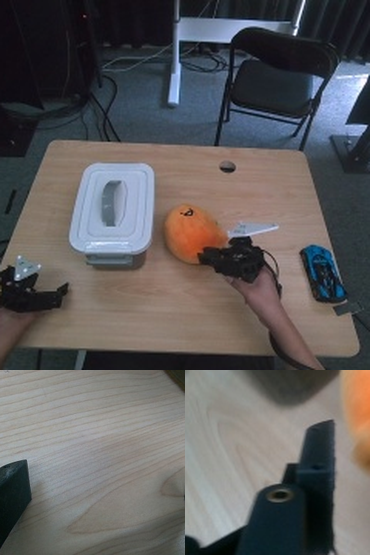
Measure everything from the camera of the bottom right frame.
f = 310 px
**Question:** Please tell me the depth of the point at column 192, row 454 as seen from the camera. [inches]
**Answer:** roughly 11.3 inches

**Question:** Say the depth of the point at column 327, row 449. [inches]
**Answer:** roughly 3.4 inches

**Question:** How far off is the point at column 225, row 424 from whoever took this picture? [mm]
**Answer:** roughly 288 millimetres

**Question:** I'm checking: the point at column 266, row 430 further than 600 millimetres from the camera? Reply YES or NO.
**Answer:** NO

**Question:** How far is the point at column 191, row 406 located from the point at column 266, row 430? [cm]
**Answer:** roughly 10.4 centimetres

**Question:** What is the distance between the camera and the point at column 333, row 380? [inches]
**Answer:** roughly 10.1 inches

